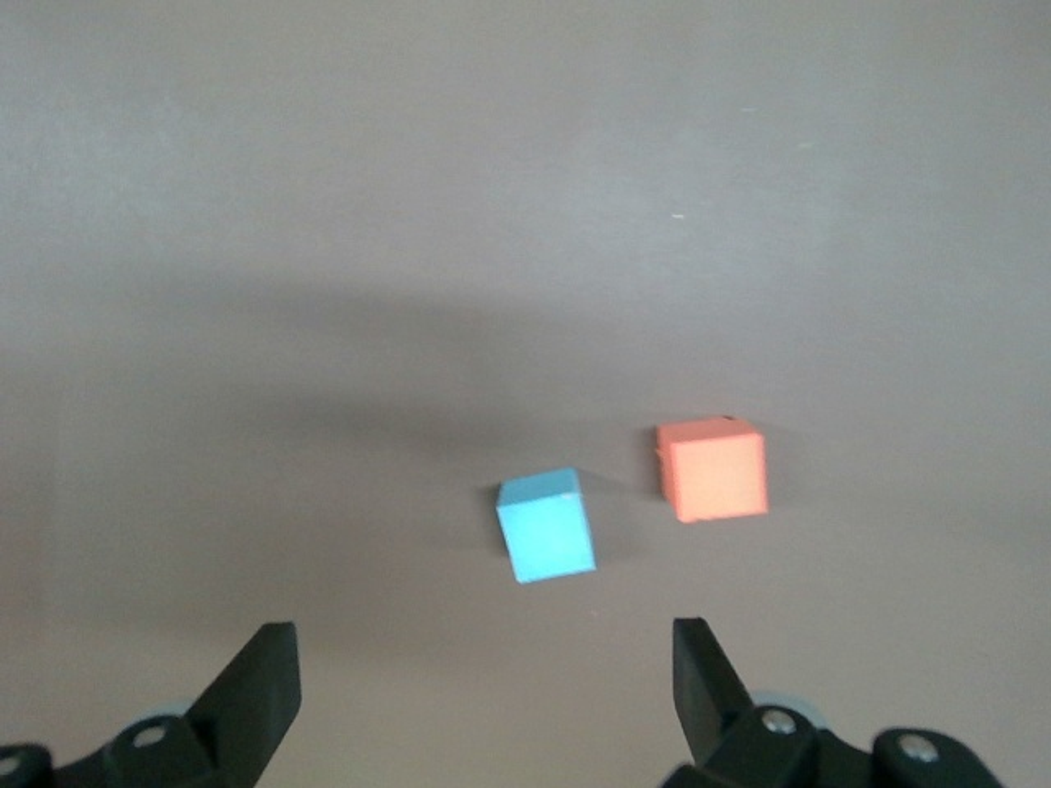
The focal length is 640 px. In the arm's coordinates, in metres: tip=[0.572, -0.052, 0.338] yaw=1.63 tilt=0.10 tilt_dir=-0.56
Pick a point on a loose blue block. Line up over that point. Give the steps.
Loose blue block: at (544, 526)
Spot straight below the gripper: (535, 388)
Offset right in the image ≈ 0.008 m
Offset up in the image ≈ -0.091 m
Image right, in the arm's axes = (cos(yaw), sin(yaw)) = (cos(1.63), sin(1.63)) = (-0.059, 0.998)
Image up, in the arm's axes = (-sin(yaw), cos(yaw)) = (-0.998, -0.059)
Move = offset right × image right + offset up × image up = 0.008 × (-0.059, 0.998) + (-0.091) × (-0.998, -0.059) = (0.090, 0.013) m
Target = tip + move = (0.572, -0.052) + (0.090, 0.013) = (0.662, -0.039) m
Distance to move = √(0.090² + 0.013²) = 0.091 m
Already lined up (within 0.02 m)? 0.091 ≥ 0.02, so no
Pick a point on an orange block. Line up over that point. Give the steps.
Orange block: at (711, 471)
Spot straight below the gripper: (535, 388)
Offset right in the image ≈ 0.125 m
Offset up in the image ≈ -0.049 m
Image right, in the arm's axes = (cos(yaw), sin(yaw)) = (cos(1.63), sin(1.63)) = (-0.059, 0.998)
Image up, in the arm's axes = (-sin(yaw), cos(yaw)) = (-0.998, -0.059)
Move = offset right × image right + offset up × image up = 0.125 × (-0.059, 0.998) + (-0.049) × (-0.998, -0.059) = (0.042, 0.128) m
Target = tip + move = (0.572, -0.052) + (0.042, 0.128) = (0.614, 0.076) m
Distance to move = √(0.042² + 0.128²) = 0.135 m
Already lined up (within 0.02 m)? 0.135 ≥ 0.02, so no
